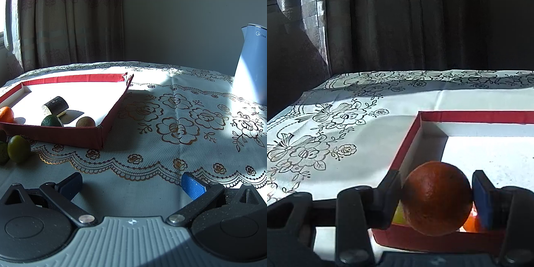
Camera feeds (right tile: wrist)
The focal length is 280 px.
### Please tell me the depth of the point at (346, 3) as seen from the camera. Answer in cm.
That's 65cm.

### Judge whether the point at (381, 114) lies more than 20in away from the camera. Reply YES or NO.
NO

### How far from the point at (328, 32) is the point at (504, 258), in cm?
That's roughly 68cm.

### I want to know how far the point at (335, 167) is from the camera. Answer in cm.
Approximately 32cm.

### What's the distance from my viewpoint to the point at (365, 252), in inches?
It's 3in away.

